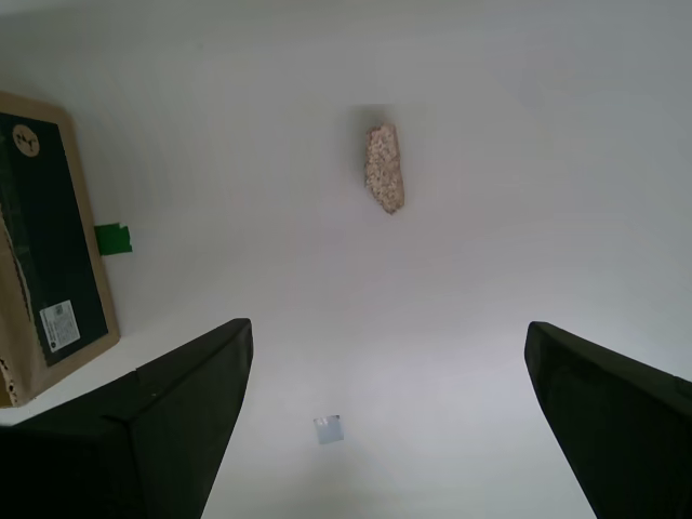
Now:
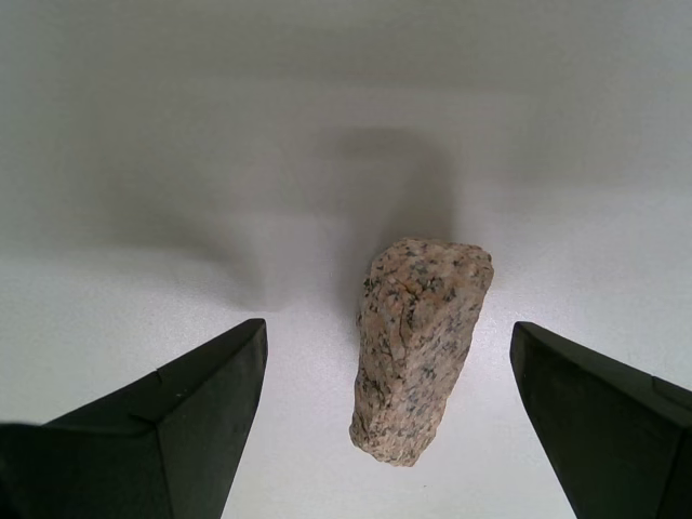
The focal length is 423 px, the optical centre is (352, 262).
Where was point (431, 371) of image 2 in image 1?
[383, 156]
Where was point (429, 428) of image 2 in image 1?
[394, 191]
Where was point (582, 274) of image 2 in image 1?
[449, 140]
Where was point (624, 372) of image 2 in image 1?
on the gripper
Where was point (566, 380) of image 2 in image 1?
on the gripper
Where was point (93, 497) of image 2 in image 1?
on the gripper
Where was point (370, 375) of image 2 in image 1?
on the gripper
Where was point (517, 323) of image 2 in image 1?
on the gripper
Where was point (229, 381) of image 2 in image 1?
on the gripper
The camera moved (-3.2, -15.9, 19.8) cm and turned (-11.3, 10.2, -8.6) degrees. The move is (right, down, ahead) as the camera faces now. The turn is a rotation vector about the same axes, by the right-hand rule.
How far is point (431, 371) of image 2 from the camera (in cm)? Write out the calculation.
Same point in image 1: (383, 156)
Lens distortion: small
Corrected for the turn = (383, 156) rotated by (11.3, -10.2, 8.6) degrees = (330, 62)
Shift in y = 62 − 371 = -309 px
Pixels from centre = 62 − 262 = -200 px
Depth = (focal length × move down − pixels from centre × move ahead) / shift = (423 × (-15.9) − (-200) × 19.8) / (-309) = (-6725.7 − (-3960)) / (-309) = -2765.7 / (-309) = 9.0 cm
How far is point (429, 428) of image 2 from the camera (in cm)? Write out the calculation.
Same point in image 1: (394, 191)
Lens distortion: small
Corrected for the turn = (394, 191) rotated by (11.3, -10.2, 8.6) degrees = (336, 104)
Shift in y = 104 − 428 = -324 px
Pixels from centre = 104 − 262 = -158 px
Depth = (focal length × move down − pixels from centre × move ahead) / shift = (423 × (-15.9) − (-158) × 19.8) / (-324) = (-6725.7 − (-3128.4)) / (-324) = -3597.3 / (-324) = 11.1 cm
